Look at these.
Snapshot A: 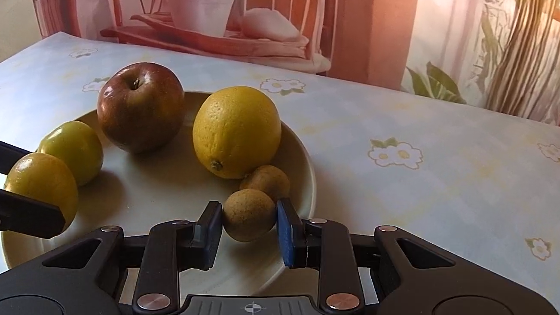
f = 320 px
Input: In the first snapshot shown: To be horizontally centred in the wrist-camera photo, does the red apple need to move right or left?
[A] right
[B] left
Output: A
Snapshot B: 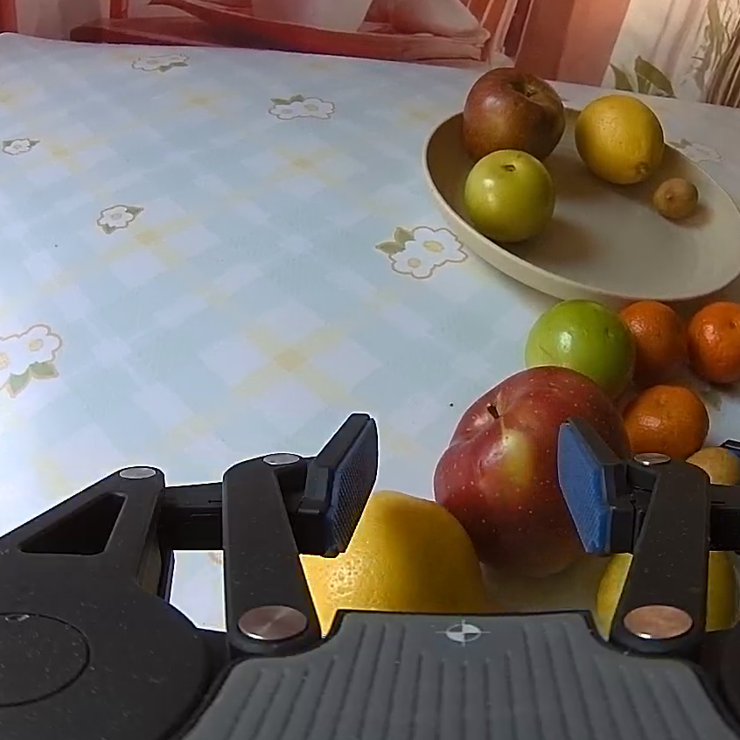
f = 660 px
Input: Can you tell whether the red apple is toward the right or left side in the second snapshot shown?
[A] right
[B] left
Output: A
